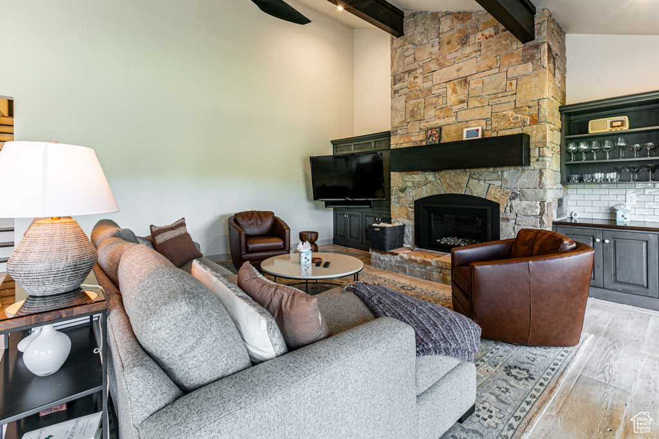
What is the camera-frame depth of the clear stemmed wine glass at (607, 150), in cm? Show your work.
Edge pixels: (611, 140), (605, 158)
Actual size across the line of sight: about 20.1 cm
Apparent size = sqrt((611 - 605)^2 + (158 - 140)^2) = 19 px
Focal length: about 330 px
Depth = focal length * actual size / apparent size = 330 * 20.1 / 19 = 349.1 cm
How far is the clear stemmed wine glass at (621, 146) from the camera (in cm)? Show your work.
Edge pixels: (617, 139), (623, 156)
Actual size across the line of sight: about 19.1 cm
Apparent size = sqrt((623 - 617)^2 + (156 - 139)^2) = 18 px
Depth = focal length * actual size / apparent size = 330 * 19.1 / 18 = 350.2 cm
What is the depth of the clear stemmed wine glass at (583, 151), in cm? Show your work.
Edge pixels: (583, 141), (583, 160)
Actual size across the line of sight: about 22.0 cm
Apparent size = 160 - 141 = 19 px
Depth = focal length * actual size / apparent size = 330 * 22.0 / 19 = 382.1 cm
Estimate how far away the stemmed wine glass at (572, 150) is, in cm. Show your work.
Edge pixels: (570, 141), (573, 160)
Actual size across the line of sight: about 22.0 cm
Apparent size = sqrt((573 - 570)^2 + (160 - 141)^2) = 19 px
Depth = focal length * actual size / apparent size = 330 * 22.0 / 19 = 382.1 cm
